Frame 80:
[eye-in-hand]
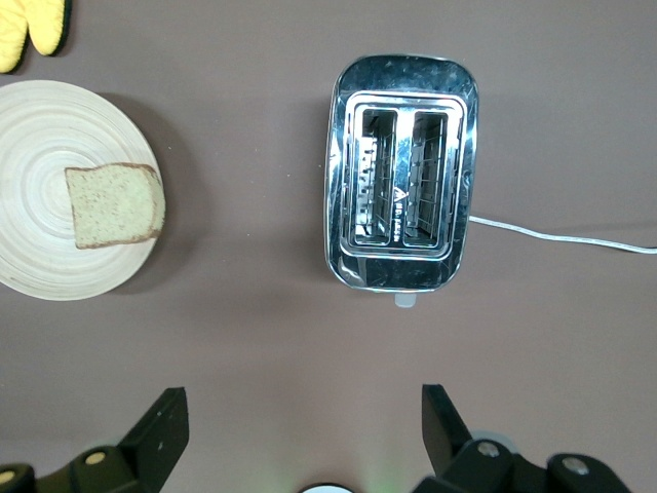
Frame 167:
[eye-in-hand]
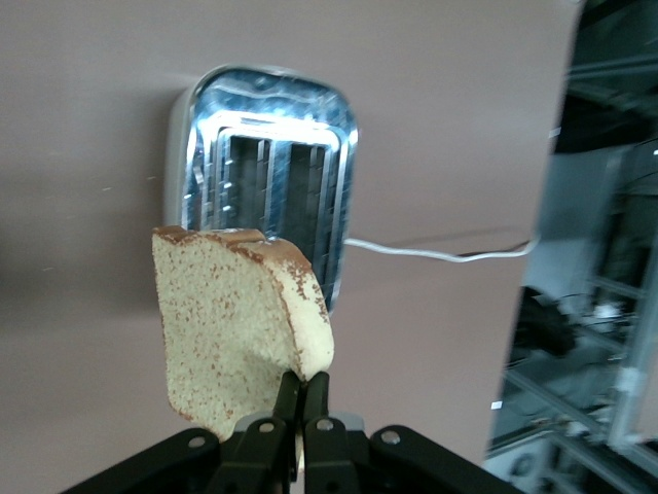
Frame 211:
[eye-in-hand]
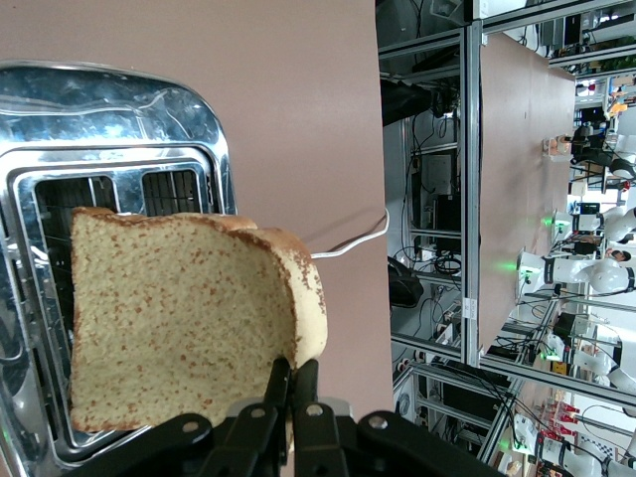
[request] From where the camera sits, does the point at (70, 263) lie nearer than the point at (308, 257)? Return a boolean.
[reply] false
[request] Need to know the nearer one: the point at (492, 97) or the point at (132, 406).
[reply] point at (132, 406)
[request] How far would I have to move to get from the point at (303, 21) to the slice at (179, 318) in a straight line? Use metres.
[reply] 0.525
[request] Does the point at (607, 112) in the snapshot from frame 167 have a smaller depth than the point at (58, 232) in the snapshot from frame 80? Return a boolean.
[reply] false
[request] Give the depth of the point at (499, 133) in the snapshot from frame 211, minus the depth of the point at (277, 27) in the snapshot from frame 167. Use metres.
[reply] 0.928
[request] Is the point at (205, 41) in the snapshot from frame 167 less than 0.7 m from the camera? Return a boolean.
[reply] true
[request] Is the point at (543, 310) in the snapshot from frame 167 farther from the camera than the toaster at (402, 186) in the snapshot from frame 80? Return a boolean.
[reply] true
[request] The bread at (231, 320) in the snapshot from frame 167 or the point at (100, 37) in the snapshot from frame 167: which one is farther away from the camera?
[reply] point at (100, 37) in the snapshot from frame 167
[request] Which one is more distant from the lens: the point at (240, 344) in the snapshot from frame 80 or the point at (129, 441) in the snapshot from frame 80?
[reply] point at (240, 344) in the snapshot from frame 80
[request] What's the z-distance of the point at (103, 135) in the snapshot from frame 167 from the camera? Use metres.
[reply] 0.429
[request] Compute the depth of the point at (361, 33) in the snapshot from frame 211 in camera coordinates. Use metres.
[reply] 0.671
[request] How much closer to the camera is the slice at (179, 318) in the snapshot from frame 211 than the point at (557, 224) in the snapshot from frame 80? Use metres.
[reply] 0.418
